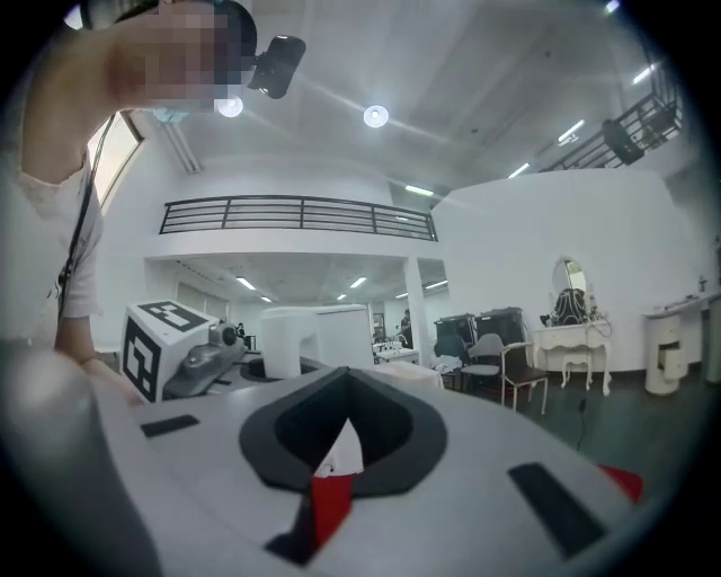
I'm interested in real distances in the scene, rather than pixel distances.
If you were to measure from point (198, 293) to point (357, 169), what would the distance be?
5.799 m

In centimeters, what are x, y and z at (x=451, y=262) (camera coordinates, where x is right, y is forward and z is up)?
(200.6, 326.1, 54.4)

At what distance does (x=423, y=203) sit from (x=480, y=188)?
3.769 m

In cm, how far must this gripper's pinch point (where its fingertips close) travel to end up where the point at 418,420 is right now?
10.1

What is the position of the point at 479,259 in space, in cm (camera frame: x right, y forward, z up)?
(219.4, 260.0, 50.0)

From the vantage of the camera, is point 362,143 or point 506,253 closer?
point 506,253

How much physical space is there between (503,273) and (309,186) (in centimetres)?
399.8

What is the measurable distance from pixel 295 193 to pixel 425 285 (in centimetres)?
492.8

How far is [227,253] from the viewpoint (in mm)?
2455

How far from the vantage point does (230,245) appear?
2.467 metres

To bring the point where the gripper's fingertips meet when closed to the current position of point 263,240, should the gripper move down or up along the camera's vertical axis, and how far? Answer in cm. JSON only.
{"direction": "up", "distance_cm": 85.8}

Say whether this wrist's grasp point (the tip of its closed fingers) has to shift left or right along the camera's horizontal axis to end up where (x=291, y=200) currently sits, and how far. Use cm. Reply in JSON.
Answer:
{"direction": "left", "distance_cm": 126.2}

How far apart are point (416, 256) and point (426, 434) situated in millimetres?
3523

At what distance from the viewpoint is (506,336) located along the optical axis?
5.238 ft

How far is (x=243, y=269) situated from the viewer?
3689mm

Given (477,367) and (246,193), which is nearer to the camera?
(477,367)

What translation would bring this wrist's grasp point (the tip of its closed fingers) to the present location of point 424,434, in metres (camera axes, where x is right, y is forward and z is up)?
(0.071, 0.016, -0.083)

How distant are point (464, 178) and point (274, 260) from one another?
6.863 m

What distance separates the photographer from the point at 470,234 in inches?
108.20

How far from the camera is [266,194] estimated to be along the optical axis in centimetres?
297.8

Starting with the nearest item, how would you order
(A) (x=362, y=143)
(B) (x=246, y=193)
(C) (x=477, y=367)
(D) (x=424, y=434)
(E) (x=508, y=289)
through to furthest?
1. (D) (x=424, y=434)
2. (C) (x=477, y=367)
3. (E) (x=508, y=289)
4. (B) (x=246, y=193)
5. (A) (x=362, y=143)

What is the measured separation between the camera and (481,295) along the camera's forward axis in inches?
101.37

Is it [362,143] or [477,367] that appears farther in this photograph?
[362,143]

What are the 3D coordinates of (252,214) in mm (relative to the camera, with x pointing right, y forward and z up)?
(-1939, 2809, 1394)

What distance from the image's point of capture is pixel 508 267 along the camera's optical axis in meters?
2.076

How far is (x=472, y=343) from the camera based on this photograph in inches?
89.28

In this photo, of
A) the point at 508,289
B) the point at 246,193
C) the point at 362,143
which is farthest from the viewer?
the point at 362,143
